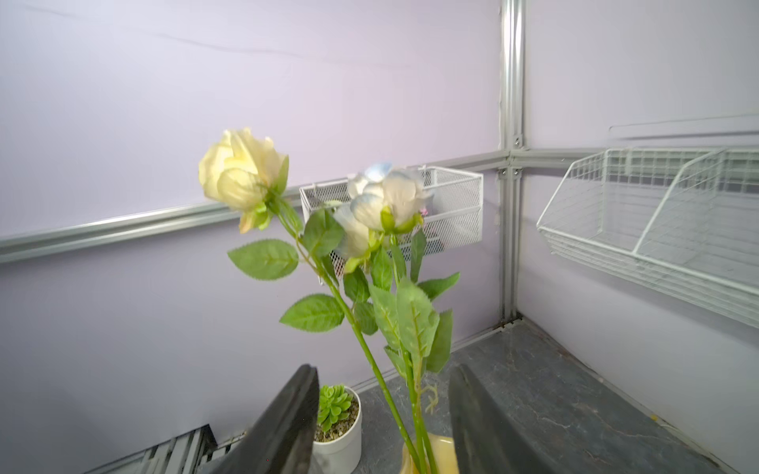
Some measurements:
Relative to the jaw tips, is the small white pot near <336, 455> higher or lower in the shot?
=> lower
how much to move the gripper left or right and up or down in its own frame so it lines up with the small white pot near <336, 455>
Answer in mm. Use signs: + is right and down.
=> -63, 332
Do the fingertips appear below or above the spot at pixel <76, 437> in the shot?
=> above
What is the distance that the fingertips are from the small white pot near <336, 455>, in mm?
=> 364
